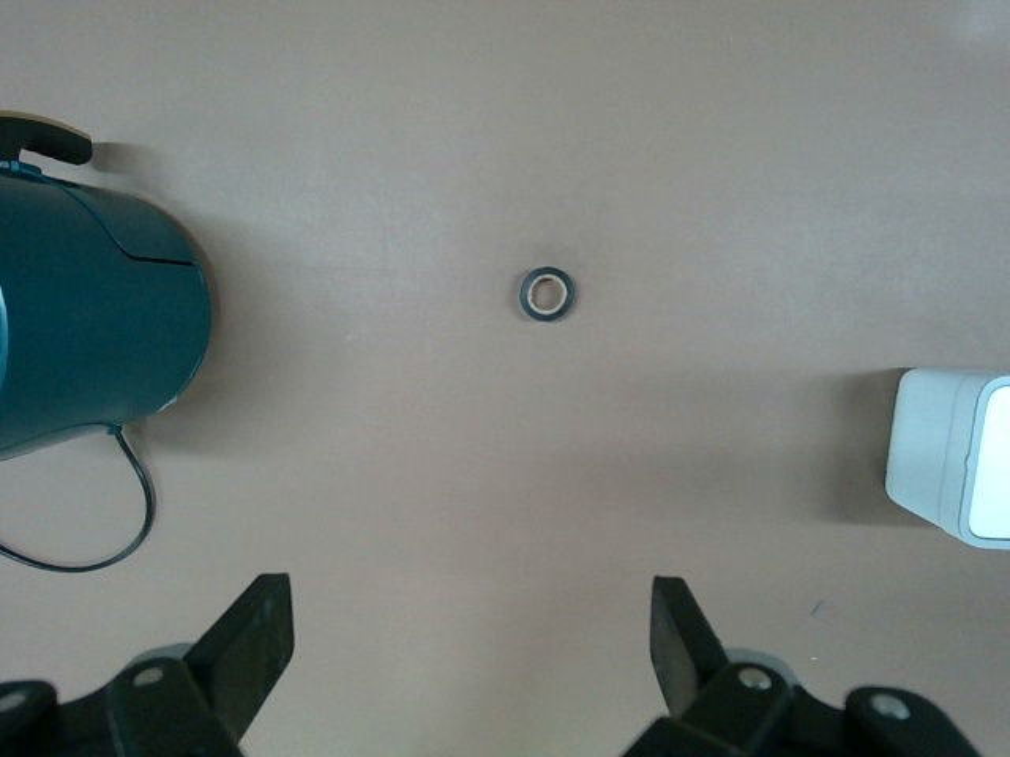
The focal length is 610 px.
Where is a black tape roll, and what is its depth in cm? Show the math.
Pixel: (548, 294)
Endpoints: (519, 294), (575, 294)
Apparent span = 575 − 519 = 56 px
True span ≈ 5.4 cm
Distance = focal length × true span ÷ apparent span = 610 × 5.4 ÷ 56 = 58.8 cm
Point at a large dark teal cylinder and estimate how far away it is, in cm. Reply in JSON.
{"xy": [87, 339], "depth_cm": 43.4}
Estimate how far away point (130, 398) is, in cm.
51.6
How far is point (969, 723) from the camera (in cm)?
67.1
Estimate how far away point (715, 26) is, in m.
0.57
